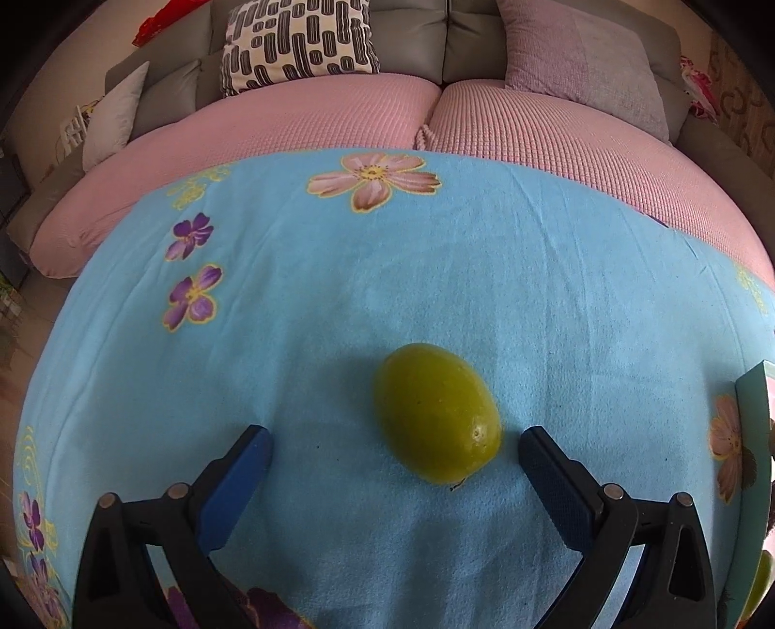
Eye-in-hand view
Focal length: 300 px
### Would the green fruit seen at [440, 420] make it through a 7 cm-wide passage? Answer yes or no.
Yes

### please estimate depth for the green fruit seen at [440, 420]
8.4 cm

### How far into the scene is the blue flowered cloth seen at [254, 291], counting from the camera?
13.8 cm

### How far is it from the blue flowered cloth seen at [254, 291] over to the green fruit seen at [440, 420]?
11.1 cm

